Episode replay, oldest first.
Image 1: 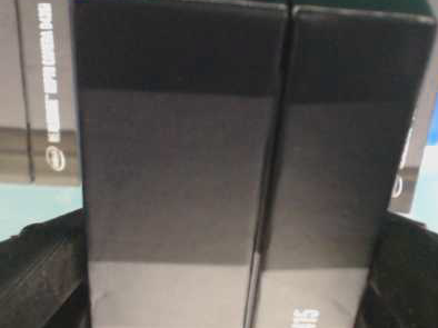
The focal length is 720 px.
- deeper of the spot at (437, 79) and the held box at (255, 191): spot at (437, 79)
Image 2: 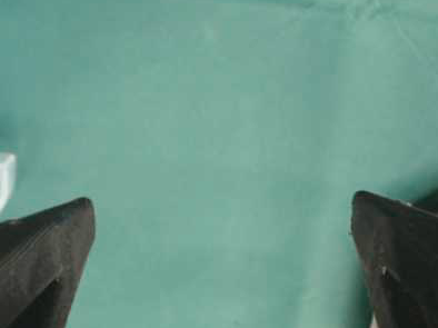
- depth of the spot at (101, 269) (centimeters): 39
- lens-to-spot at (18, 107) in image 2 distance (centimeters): 36
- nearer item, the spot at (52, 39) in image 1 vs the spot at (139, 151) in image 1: spot at (139, 151) in image 1
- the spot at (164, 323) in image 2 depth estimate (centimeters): 40
